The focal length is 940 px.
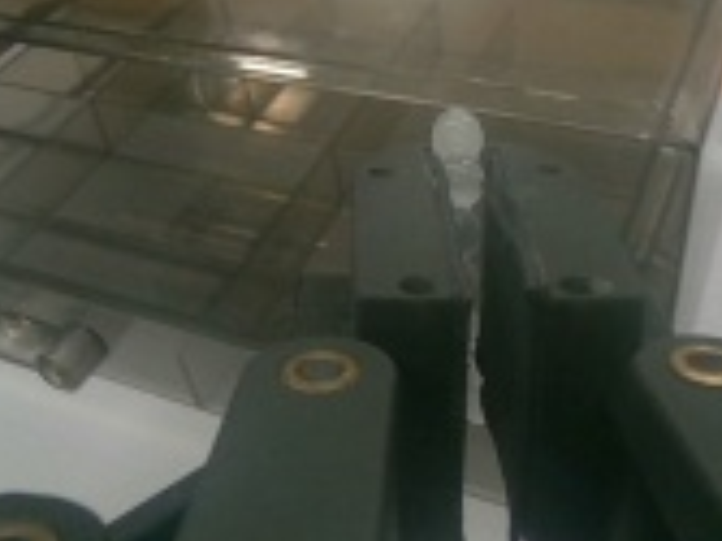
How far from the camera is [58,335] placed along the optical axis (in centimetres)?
18.7

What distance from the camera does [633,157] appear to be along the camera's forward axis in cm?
18.4

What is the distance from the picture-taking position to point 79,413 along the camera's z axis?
0.939 feet

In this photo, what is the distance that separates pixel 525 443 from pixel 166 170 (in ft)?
0.628

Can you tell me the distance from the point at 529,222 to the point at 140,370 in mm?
118

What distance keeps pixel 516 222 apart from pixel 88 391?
0.226 metres

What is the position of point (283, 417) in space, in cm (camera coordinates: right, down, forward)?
(-0.6, 1.1, 6.9)

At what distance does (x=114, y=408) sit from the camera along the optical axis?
28.5 cm

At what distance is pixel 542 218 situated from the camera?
9.2 centimetres

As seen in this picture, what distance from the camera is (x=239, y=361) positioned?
6.75 inches

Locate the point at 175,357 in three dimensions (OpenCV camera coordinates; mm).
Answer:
(-35, 16, 180)

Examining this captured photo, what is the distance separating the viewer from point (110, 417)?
0.928 feet

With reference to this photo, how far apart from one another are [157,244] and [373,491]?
211 mm

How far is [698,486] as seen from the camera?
0.062m

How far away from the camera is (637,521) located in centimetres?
7.8

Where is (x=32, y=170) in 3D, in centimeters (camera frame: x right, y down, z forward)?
(-9.6, -2.9, 27.7)
